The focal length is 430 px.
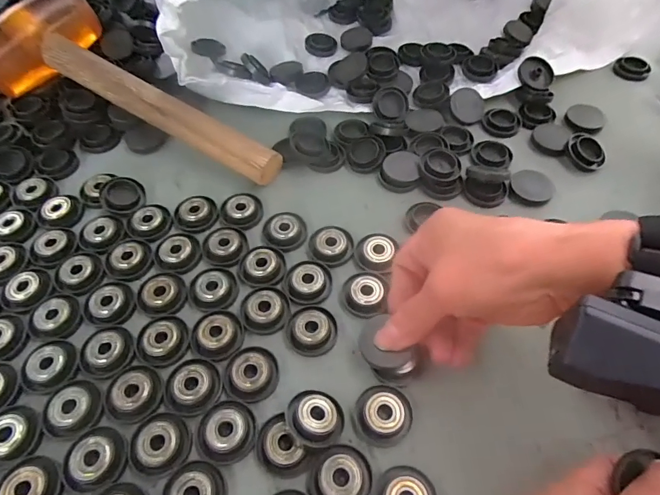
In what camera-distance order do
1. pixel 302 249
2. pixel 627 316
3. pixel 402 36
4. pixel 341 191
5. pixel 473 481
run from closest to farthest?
pixel 627 316, pixel 473 481, pixel 302 249, pixel 341 191, pixel 402 36

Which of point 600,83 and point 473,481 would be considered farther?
point 600,83

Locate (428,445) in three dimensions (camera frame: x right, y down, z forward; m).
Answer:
(0.054, 0.109, 0.237)

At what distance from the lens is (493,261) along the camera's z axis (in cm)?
20.3

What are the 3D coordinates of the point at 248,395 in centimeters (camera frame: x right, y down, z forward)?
(-4.7, 8.6, 25.2)

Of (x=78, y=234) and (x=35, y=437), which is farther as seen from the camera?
(x=78, y=234)

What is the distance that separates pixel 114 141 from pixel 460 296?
329mm

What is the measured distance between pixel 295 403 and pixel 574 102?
0.358 meters

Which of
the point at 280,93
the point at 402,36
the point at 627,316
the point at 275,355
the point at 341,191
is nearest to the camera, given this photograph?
the point at 627,316

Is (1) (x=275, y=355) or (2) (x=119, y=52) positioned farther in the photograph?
(2) (x=119, y=52)

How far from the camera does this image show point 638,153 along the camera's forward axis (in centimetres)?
36.2

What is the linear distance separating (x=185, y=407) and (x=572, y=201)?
30.6 centimetres

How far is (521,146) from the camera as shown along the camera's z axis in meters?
0.365

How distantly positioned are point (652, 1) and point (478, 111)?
0.211m

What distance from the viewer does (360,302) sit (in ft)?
0.927

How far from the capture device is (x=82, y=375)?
26.0cm

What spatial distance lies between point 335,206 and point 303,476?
0.622 ft

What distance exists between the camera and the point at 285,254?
1.012 feet

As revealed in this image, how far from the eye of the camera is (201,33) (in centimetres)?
43.0

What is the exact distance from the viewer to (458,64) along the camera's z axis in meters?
0.418

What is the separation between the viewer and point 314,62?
431 millimetres

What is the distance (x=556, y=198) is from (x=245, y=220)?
238 millimetres

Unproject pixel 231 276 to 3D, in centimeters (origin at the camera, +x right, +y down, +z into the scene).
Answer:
(-6.7, 2.0, 29.6)
